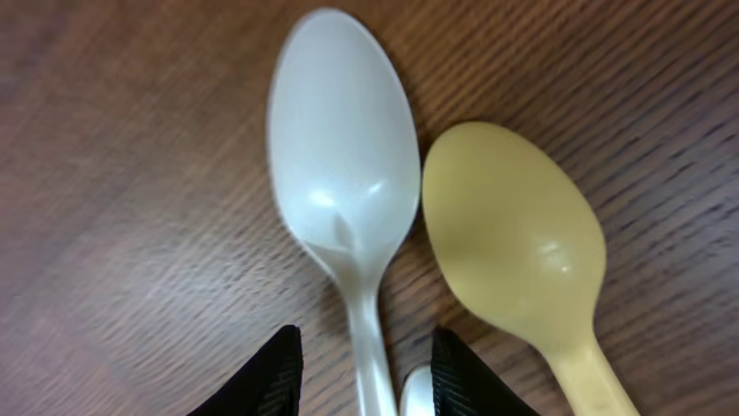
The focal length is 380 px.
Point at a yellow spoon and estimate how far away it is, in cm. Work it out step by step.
Location: (512, 221)
Endpoints: (452, 288), (604, 258)
Apparent size = √((604 - 452)² + (288 - 258)²) = 155 px
Real size ≈ 3.2 cm
Distance = focal length × real size / apparent size = 380 × 3.2 / 155 = 7.8 cm
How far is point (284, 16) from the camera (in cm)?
9.1
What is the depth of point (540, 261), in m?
0.08
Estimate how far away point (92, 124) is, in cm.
10.8
